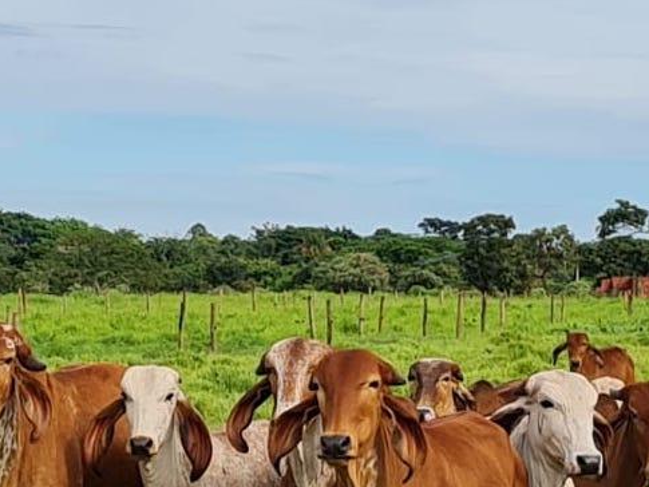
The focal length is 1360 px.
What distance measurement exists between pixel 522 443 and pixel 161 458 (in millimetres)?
1821

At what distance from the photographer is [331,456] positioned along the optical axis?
522 cm

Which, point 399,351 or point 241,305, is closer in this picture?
point 399,351

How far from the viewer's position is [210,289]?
59.9 m

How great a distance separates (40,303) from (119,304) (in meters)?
3.13

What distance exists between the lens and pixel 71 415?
700 centimetres

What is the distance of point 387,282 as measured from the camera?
6065cm

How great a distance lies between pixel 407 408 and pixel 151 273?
6003 centimetres

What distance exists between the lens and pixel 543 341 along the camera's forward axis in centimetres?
2248

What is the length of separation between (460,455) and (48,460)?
2.02 meters

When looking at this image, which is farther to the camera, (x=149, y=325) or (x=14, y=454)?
(x=149, y=325)

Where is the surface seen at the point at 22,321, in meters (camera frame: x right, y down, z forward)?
(-7.12, 1.84, 31.87)

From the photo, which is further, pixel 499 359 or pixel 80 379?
pixel 499 359

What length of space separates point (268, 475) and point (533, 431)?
4.60 ft

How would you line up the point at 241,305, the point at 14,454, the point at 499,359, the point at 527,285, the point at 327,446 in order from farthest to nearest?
the point at 527,285
the point at 241,305
the point at 499,359
the point at 14,454
the point at 327,446

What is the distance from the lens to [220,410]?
14.7 meters

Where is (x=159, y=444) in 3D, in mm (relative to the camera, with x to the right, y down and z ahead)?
(-799, 978, 6561)

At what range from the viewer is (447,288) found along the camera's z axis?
5936 centimetres

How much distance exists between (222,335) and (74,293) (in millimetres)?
22759

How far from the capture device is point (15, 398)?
21.3 feet

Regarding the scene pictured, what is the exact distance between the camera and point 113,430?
6.98 metres

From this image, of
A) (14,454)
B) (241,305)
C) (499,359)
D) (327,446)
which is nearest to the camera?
(327,446)

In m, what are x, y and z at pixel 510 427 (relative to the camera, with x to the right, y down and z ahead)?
(0.99, 0.98, 7.27)
